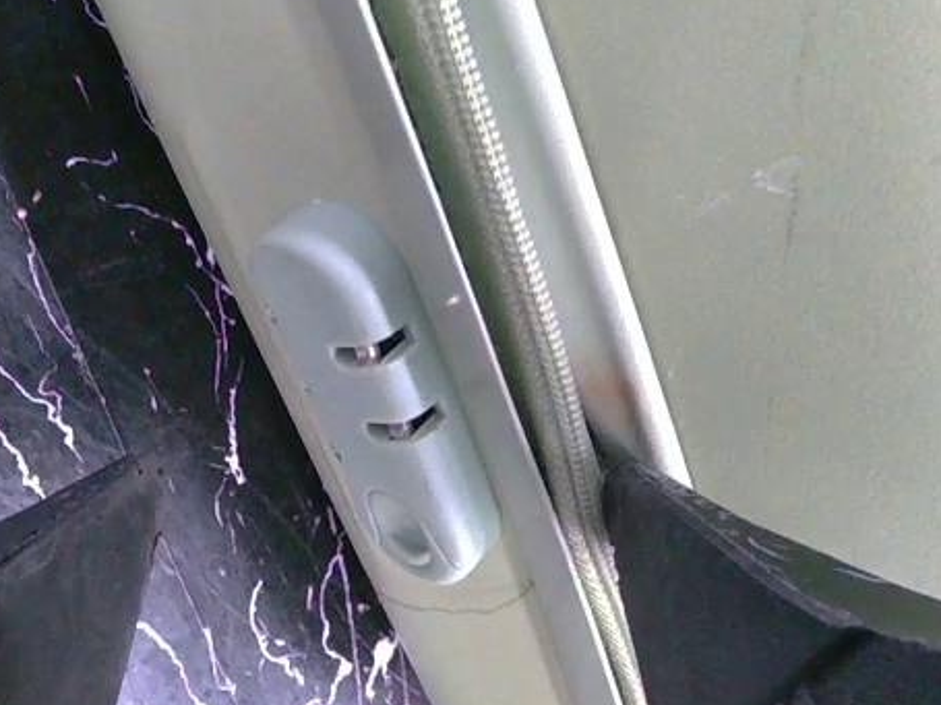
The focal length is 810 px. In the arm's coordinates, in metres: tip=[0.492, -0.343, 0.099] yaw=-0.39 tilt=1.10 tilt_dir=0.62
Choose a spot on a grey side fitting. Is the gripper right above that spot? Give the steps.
Grey side fitting: pixel (379, 395)
Going straight down, the gripper lands at: (379, 476)
Gap right in the picture ≈ -0.009 m
Gap up in the picture ≈ 0.016 m
Picture right, in the arm's axes = (cos(yaw), sin(yaw)) = (cos(-0.39), sin(-0.39)) = (0.925, -0.380)
Picture up, in the arm's axes = (-sin(yaw), cos(yaw)) = (0.380, 0.925)
Move = gap right * picture right + gap up * picture up = -0.009 * (0.925, -0.380) + 0.016 * (0.380, 0.925) = (-0.002, 0.018) m
New position = tip + move = (0.492, -0.343) + (-0.002, 0.018) = (0.490, -0.325) m
Length of the move = sqrt((-0.002)^2 + 0.018^2) = 0.018 m
Lined up (within 0.02 m)? 0.018 < 0.02, so yes
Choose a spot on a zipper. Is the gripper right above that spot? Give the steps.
Zipper: pixel (491, 222)
Going straight down, the gripper lands at: (379, 476)
Gap right in the picture ≈ -0.007 m (measured in the arm's xy plane; from this camera angle, the point appears right of the landing spot)
Gap up in the picture ≈ 0.043 m
Picture right, in the arm's axes = (cos(yaw), sin(yaw)) = (cos(-0.39), sin(-0.39)) = (0.925, -0.380)
Picture up, in the arm's axes = (-sin(yaw), cos(yaw)) = (0.380, 0.925)
Move = gap right * picture right + gap up * picture up = -0.007 * (0.925, -0.380) + 0.043 * (0.380, 0.925) = (0.010, 0.042) m
New position = tip + move = (0.492, -0.343) + (0.010, 0.042) = (0.502, -0.301) m
Length of the move = sqrt(0.010^2 + 0.042^2) = 0.043 m
Lined up (within 0.02 m)? 0.043 >= 0.02, so no
